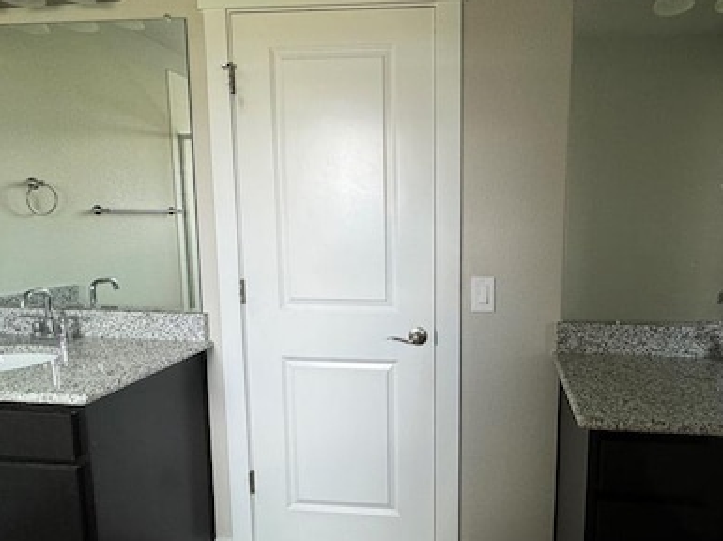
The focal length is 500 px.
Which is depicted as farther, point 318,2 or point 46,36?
point 46,36

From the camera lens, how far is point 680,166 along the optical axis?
1.55m

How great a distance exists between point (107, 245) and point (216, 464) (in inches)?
38.4

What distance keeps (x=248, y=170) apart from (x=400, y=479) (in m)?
1.31

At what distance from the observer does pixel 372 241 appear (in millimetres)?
1868

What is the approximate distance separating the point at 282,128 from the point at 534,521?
5.72 ft

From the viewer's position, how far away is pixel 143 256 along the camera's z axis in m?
2.14

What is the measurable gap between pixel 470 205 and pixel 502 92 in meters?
0.40

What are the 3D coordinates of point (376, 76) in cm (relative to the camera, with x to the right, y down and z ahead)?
(7, -69, 179)

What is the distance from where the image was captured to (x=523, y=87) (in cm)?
165

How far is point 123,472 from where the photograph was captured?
66.3 inches

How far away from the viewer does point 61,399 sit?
1523 mm

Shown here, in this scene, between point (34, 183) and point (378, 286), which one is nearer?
point (378, 286)

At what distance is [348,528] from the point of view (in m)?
2.03

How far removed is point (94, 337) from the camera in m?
2.17

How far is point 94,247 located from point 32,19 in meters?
0.86

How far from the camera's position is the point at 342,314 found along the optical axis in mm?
1932

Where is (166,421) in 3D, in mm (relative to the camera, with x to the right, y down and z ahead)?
(-648, 524, 1869)

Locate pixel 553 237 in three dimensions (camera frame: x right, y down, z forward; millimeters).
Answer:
(689, -117, 1677)

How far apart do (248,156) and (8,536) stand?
1365mm

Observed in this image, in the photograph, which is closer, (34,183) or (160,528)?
(160,528)
